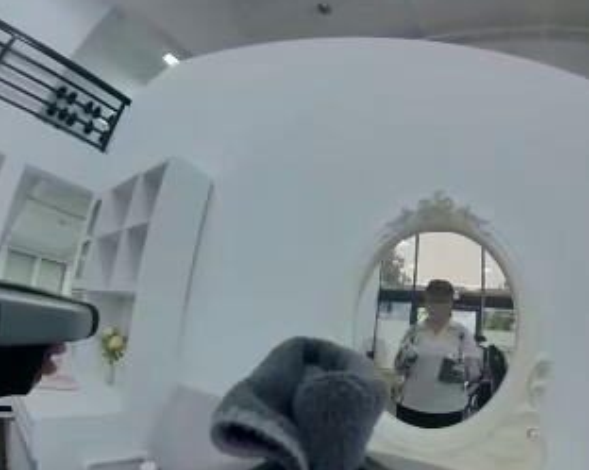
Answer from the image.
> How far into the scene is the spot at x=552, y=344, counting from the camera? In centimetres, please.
approximately 47.3 cm
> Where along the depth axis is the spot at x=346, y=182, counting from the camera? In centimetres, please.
approximately 98.2 cm
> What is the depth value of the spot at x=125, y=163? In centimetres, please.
approximately 234.1 cm
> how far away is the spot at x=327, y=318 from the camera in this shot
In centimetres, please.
approximately 82.4 cm
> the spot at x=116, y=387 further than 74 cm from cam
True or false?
true
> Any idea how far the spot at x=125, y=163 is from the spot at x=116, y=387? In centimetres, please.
approximately 186.3 cm
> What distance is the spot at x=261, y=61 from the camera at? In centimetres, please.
approximately 171.0 cm
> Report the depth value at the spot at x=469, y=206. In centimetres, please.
approximately 70.7 cm
